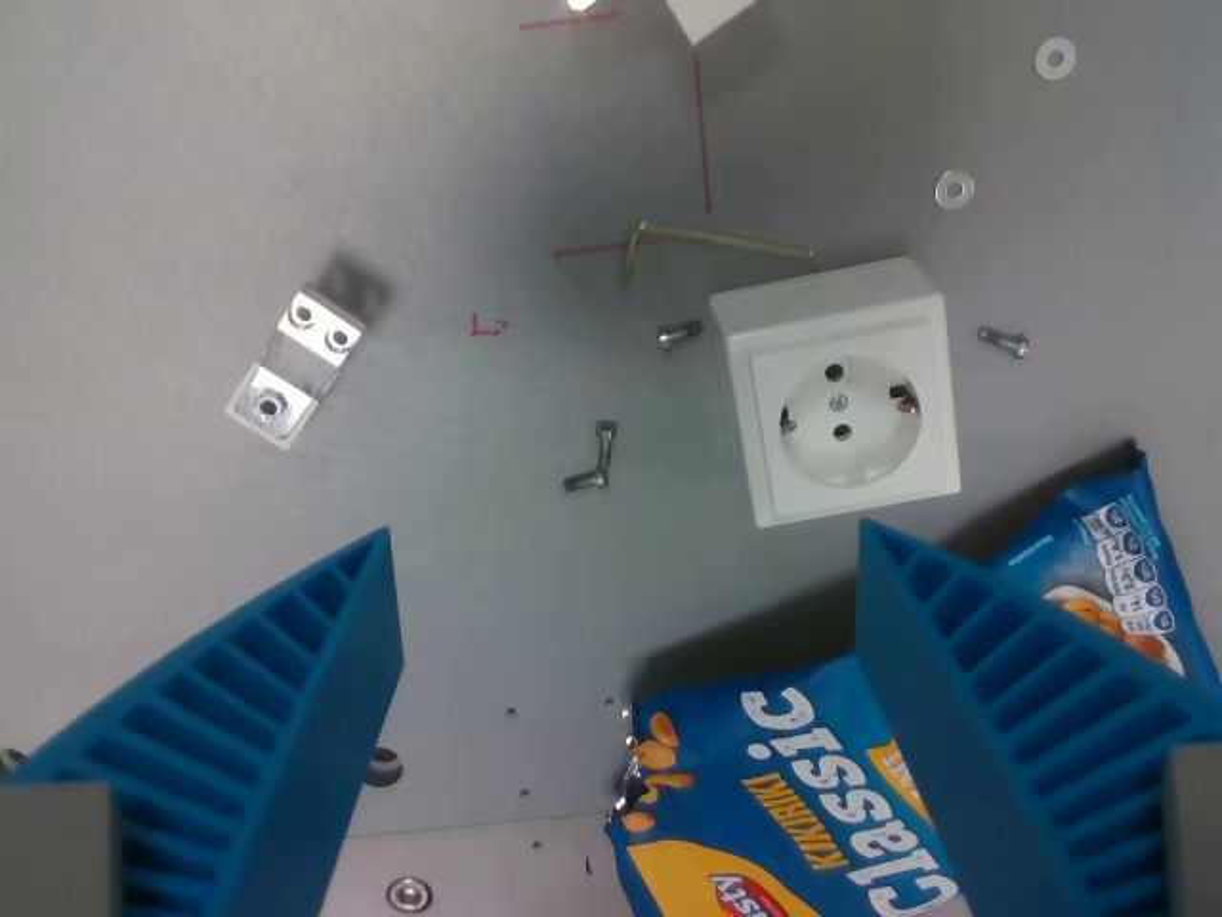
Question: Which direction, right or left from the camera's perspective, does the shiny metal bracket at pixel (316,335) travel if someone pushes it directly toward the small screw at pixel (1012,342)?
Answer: Right

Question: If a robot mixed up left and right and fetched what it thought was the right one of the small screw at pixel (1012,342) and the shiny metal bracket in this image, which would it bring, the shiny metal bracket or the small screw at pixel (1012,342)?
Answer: The shiny metal bracket

